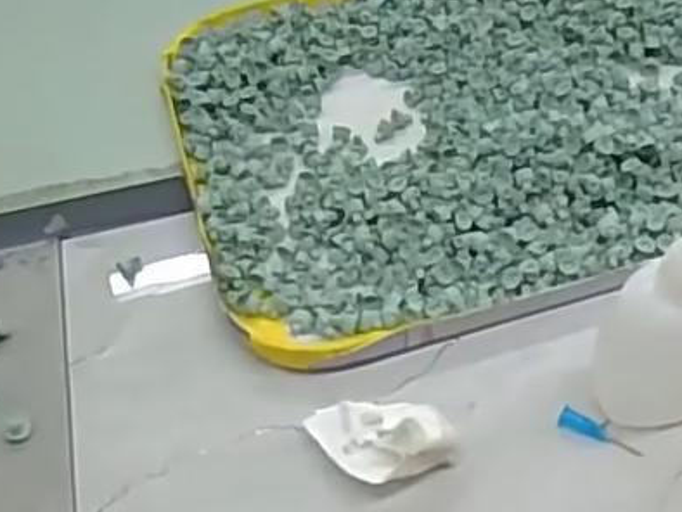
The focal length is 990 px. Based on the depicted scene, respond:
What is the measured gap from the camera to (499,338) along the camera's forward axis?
1.208ft

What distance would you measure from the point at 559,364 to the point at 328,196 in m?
0.115

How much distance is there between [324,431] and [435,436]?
0.139ft

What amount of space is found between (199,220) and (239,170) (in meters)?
0.033

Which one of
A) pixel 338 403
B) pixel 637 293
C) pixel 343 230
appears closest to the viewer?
pixel 637 293

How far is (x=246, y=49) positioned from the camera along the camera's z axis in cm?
45.4

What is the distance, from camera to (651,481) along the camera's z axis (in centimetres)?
32.8

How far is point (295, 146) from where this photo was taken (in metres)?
0.426

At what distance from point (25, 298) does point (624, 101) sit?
260 millimetres

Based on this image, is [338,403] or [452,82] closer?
[338,403]

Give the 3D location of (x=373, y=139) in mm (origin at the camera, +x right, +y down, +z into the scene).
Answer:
(14, -51, 429)

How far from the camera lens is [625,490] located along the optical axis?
328 mm

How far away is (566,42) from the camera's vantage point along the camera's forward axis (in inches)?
17.33

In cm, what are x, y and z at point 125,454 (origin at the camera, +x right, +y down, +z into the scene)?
(-7.5, 6.9, 35.4)

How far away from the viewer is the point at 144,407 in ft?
1.200

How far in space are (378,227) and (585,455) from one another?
0.117 m

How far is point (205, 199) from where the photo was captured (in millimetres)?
408

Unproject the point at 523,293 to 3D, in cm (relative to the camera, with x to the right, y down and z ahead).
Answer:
(6.8, 1.4, 36.5)

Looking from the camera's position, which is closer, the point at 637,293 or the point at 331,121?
the point at 637,293

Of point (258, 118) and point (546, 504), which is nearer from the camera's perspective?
point (546, 504)

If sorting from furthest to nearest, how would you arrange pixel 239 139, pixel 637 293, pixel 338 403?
1. pixel 239 139
2. pixel 338 403
3. pixel 637 293

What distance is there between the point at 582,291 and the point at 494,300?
34 millimetres

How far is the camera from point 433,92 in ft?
1.439
